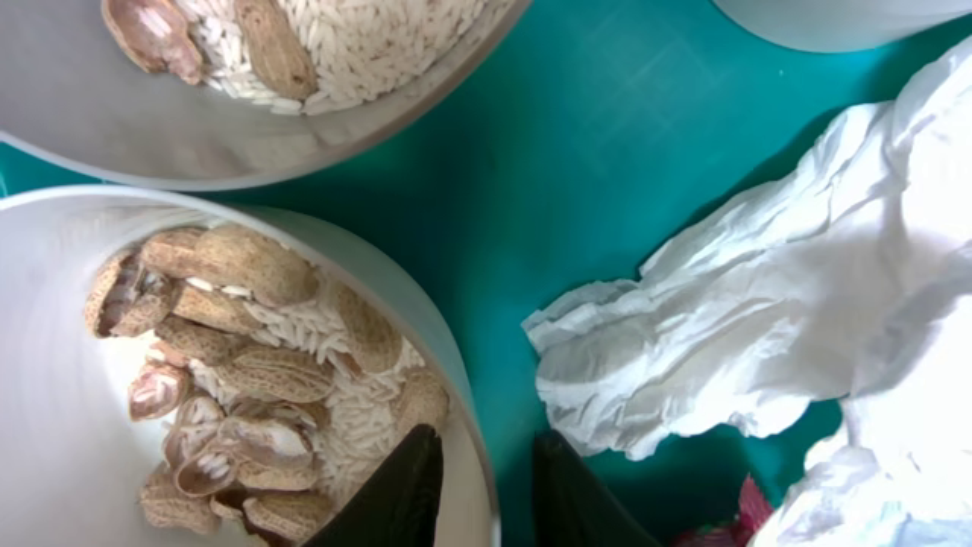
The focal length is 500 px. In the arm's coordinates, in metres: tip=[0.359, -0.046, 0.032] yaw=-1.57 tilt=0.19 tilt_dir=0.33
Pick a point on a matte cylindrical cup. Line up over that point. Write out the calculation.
Matte cylindrical cup: pixel (79, 456)
Spot straight below the gripper: (492, 371)
Error right in the image ≈ -0.102 m
Error up in the image ≈ -0.019 m
Image right, in the arm's axes = (cos(yaw), sin(yaw)) = (cos(-1.57), sin(-1.57)) = (0.001, -1.000)
Image up, in the arm's axes = (-sin(yaw), cos(yaw)) = (1.000, 0.001)
Move = error right * image right + error up * image up = -0.102 * (0.001, -1.000) + (-0.019) * (1.000, 0.001) = (-0.019, 0.102) m
Target = tip + move = (0.359, -0.046) + (-0.019, 0.102) = (0.340, 0.056) m
Length of the move = sqrt((-0.019)^2 + 0.102^2) = 0.104 m
Already lined up (within 0.02 m)? 0.104 >= 0.02, so no
